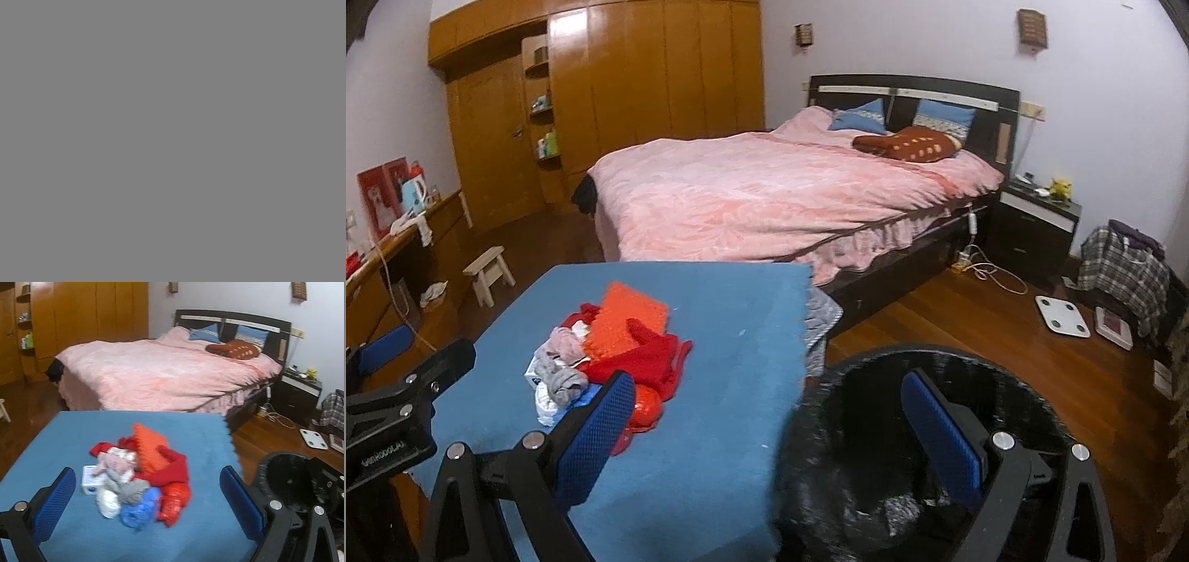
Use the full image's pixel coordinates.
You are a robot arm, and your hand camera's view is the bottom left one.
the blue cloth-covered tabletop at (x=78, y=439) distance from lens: 453 millimetres.
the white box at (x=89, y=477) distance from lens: 313 millimetres.
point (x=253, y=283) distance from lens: 1622 millimetres.
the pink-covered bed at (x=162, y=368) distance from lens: 978 millimetres.
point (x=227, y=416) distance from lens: 1172 millimetres.
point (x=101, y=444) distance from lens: 398 millimetres.
